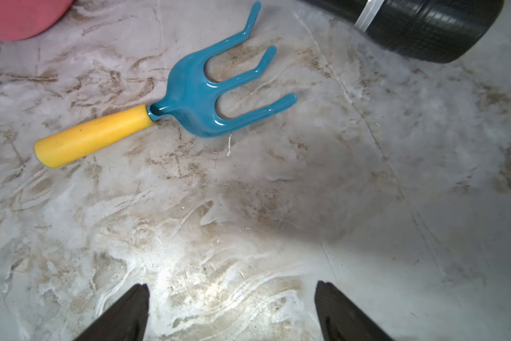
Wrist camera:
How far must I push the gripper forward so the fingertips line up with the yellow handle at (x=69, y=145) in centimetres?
10.0 cm.
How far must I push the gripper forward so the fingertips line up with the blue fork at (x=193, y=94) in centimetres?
11.6 cm.
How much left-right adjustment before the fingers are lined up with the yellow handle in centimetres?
Left by 14.0 cm.
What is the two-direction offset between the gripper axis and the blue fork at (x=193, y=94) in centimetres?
Left by 3.5 cm, up by 7.2 cm.
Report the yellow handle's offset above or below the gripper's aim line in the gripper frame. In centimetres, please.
Up by 3.5 cm.
